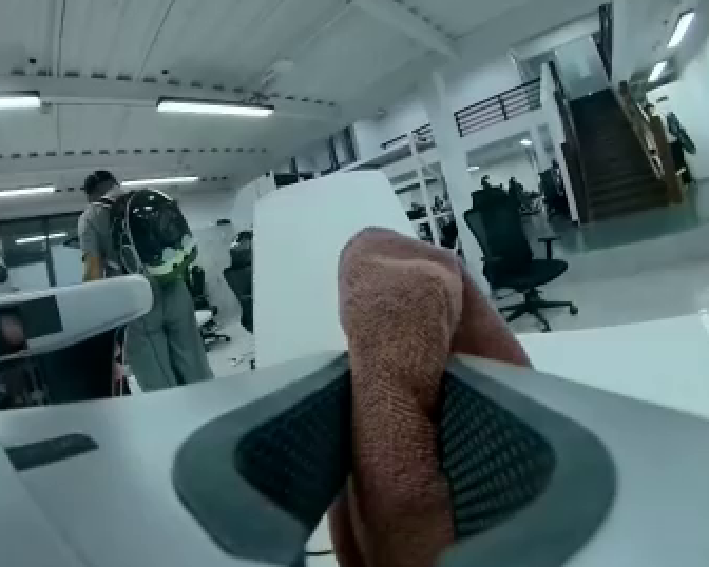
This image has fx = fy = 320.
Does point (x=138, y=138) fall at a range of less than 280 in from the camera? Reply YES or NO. YES.
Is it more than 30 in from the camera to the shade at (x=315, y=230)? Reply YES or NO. NO.
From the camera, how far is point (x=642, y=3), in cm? Around 173.8 cm.
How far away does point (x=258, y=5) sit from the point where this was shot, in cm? Around 177.9 cm.
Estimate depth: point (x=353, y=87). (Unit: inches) Around 139.0 in.
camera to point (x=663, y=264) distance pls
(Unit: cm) Around 213.7 cm.
